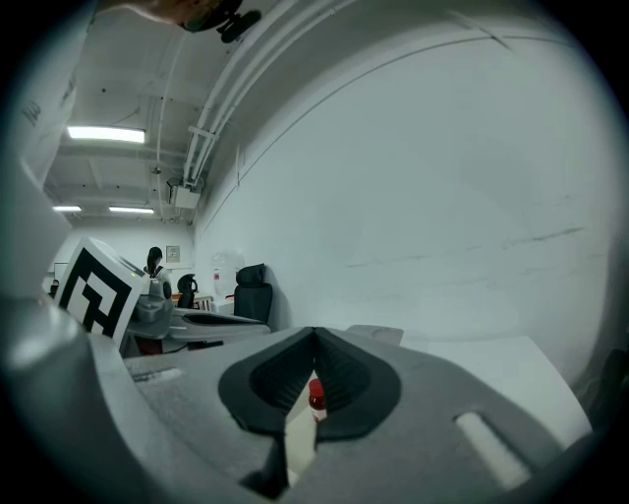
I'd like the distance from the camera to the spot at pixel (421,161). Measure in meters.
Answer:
0.435 m
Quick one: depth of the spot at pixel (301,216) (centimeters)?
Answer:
83.8 cm
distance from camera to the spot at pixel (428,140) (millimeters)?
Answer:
403 mm
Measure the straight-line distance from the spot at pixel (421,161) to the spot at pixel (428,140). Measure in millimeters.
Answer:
103 mm
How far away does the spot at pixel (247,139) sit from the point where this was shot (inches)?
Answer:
58.1 in
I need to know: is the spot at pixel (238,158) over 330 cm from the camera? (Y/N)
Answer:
N
